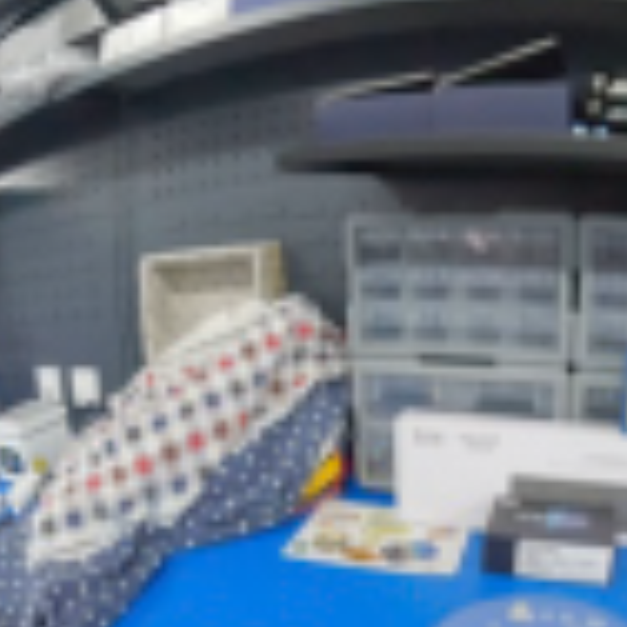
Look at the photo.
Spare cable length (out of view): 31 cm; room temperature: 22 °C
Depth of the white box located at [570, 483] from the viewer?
23.6 inches
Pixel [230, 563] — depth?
25.0 inches
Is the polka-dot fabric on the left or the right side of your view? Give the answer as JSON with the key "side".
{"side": "left"}
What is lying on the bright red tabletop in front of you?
The tabletop is blue, not red.
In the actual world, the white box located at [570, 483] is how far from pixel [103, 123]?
44.1 inches
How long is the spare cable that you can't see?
The spare cable is 31 cm long.
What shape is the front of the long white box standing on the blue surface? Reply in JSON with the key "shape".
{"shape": "rectangular"}
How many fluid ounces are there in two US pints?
There are 32 US fluid ounces in two US pints.
